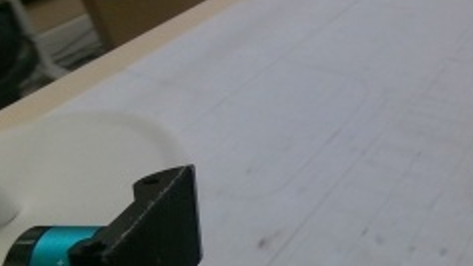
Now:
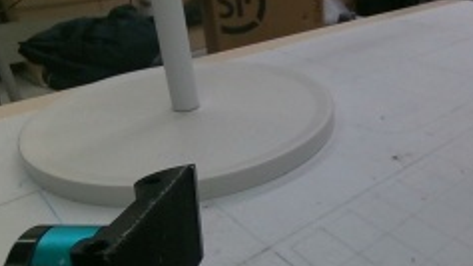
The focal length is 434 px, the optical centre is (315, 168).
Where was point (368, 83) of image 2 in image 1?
[235, 109]
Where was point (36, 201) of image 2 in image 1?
out of view
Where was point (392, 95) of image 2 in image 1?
[261, 126]
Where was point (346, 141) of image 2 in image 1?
[206, 224]
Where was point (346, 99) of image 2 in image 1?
[208, 144]
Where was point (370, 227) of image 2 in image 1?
out of view
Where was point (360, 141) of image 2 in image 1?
[222, 220]
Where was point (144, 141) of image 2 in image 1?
out of view
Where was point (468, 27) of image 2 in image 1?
out of view
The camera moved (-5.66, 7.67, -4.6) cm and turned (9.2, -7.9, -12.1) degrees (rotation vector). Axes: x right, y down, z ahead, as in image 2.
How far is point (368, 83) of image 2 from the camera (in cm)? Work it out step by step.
In image 1: (235, 109)
Lens distortion: small
With the camera's turn undone = (235, 109) rotated by (-9.2, 7.9, 12.1) degrees = (302, 170)
Parallax in y = 170 - 83 = 87 px
Pixels from centre = 170 - 168 = 2 px
Depth = (focal length * move down - pixels from centre * move ahead) / parallax = (434 * 7.67 - 2 * (-4.6)) / 87 = (3328.78 - (-9.2)) / 87 = 3337.98 / 87 = 38.4 cm
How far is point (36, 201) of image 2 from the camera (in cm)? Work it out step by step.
In image 1: out of view, so can't triangulate
Depth by eye: about 22.6 cm
